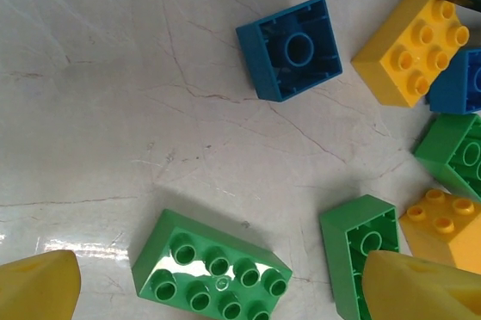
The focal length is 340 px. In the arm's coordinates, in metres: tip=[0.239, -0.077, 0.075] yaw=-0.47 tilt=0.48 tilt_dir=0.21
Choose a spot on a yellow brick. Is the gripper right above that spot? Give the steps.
Yellow brick: at (419, 37)
Where the gripper would land: (172, 207)
Offset right in the image ≈ 0.109 m
Offset up in the image ≈ 0.071 m
Image right, in the arm's axes = (cos(yaw), sin(yaw)) = (cos(-0.47), sin(-0.47)) = (0.892, -0.453)
Image up, in the arm's axes = (-sin(yaw), cos(yaw)) = (0.453, 0.892)
Move = offset right × image right + offset up × image up = 0.109 × (0.892, -0.453) + 0.071 × (0.453, 0.892) = (0.129, 0.014) m
Target = tip + move = (0.239, -0.077) + (0.129, 0.014) = (0.368, -0.063) m
Length of the move = √(0.129² + 0.014²) = 0.130 m
Lined up (within 0.02 m)? 0.130 ≥ 0.02, so no
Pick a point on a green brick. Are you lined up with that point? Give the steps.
Green brick: at (192, 267)
Where the gripper would land: (172, 207)
Offset right in the image ≈ 0.004 m
Offset up in the image ≈ -0.021 m
Image right, in the arm's axes = (cos(yaw), sin(yaw)) = (cos(-0.47), sin(-0.47)) = (0.892, -0.453)
Image up, in the arm's axes = (-sin(yaw), cos(yaw)) = (0.453, 0.892)
Move = offset right × image right + offset up × image up = 0.004 × (0.892, -0.453) + (-0.021) × (0.453, 0.892) = (-0.006, -0.021) m
Target = tip + move = (0.239, -0.077) + (-0.006, -0.021) = (0.233, -0.098) m
Length of the move = √((-0.006)² + (-0.021)²) = 0.022 m
Lined up (within 0.02 m)? 0.022 ≥ 0.02, so no
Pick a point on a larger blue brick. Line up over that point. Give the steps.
Larger blue brick: at (289, 46)
Where the gripper would land: (172, 207)
Offset right in the image ≈ 0.048 m
Offset up in the image ≈ 0.066 m
Image right, in the arm's axes = (cos(yaw), sin(yaw)) = (cos(-0.47), sin(-0.47)) = (0.892, -0.453)
Image up, in the arm's axes = (-sin(yaw), cos(yaw)) = (0.453, 0.892)
Move = offset right × image right + offset up × image up = 0.048 × (0.892, -0.453) + 0.066 × (0.453, 0.892) = (0.073, 0.037) m
Target = tip + move = (0.239, -0.077) + (0.073, 0.037) = (0.312, -0.040) m
Length of the move = √(0.073² + 0.037²) = 0.082 m
Lined up already (within 0.02 m)? 0.082 ≥ 0.02, so no
